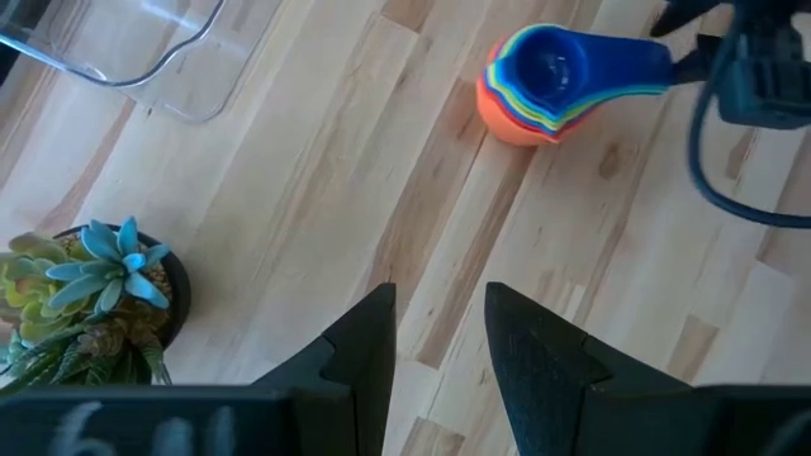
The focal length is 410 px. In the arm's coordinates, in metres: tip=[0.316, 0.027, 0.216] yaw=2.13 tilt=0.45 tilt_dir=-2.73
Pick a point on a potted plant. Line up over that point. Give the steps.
Potted plant: pixel (88, 298)
Where the gripper would land: (401, 282)
Error right in the picture ≈ -0.190 m
Error up in the picture ≈ -0.006 m
Picture right, in the arm's axes = (cos(yaw), sin(yaw)) = (cos(2.13), sin(2.13)) = (-0.531, 0.848)
Picture up, in the arm's axes = (-sin(yaw), cos(yaw)) = (-0.848, -0.531)
Move = error right × picture right + error up × picture up = -0.190 × (-0.531, 0.848) + (-0.006) × (-0.848, -0.531) = (0.106, -0.158) m
New position = tip + move = (0.316, 0.027) + (0.106, -0.158) = (0.422, -0.131) m
Length of the move = √(0.106² + (-0.158)²) = 0.190 m
Lined up before moving (within 0.02 m)? 0.190 ≥ 0.02, so no
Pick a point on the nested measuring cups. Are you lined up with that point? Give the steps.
Nested measuring cups: pixel (546, 77)
Where the gripper would land: (401, 282)
Error right in the picture ≈ 0.093 m
Error up in the picture ≈ 0.138 m
Picture right, in the arm's axes = (cos(yaw), sin(yaw)) = (cos(2.13), sin(2.13)) = (-0.531, 0.848)
Picture up, in the arm's axes = (-sin(yaw), cos(yaw)) = (-0.848, -0.531)
Move = error right × picture right + error up × picture up = 0.093 × (-0.531, 0.848) + 0.138 × (-0.848, -0.531) = (-0.166, 0.006) m
New position = tip + move = (0.316, 0.027) + (-0.166, 0.006) = (0.150, 0.033) m
Length of the move = √((-0.166)² + 0.006²) = 0.166 m
Lined up (within 0.02 m)? 0.166 ≥ 0.02, so no
